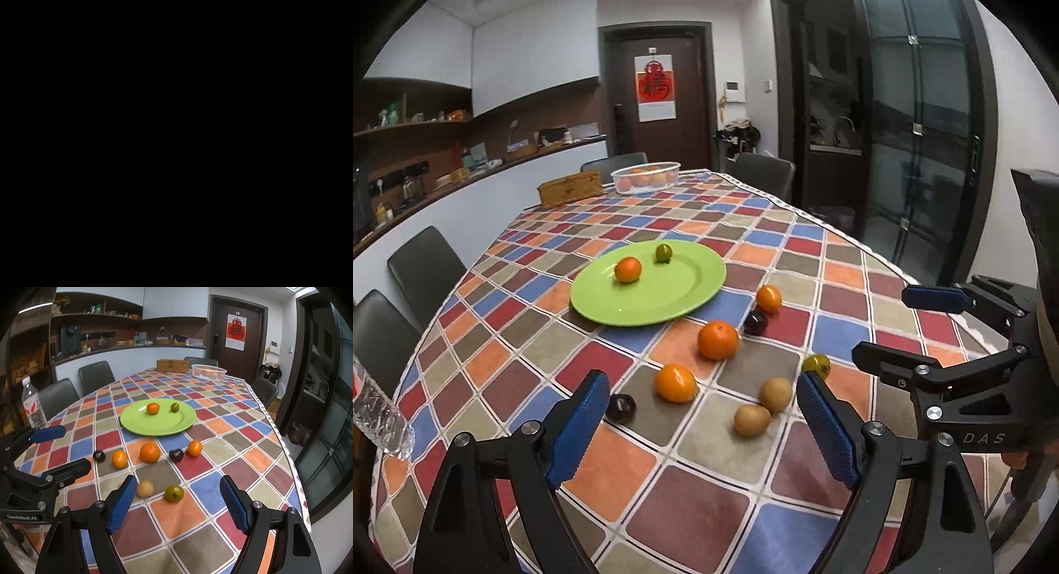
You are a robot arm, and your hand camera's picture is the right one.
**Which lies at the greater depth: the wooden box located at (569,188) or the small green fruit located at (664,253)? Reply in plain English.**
The wooden box sits farther back.

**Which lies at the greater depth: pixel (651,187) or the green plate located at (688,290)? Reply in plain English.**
Pixel (651,187) sits farther back.

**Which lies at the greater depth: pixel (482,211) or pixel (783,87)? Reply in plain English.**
Pixel (783,87) sits farther back.

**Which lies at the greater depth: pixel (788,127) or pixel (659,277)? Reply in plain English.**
Pixel (788,127) sits farther back.

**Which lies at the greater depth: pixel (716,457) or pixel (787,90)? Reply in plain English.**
Pixel (787,90) sits farther back.

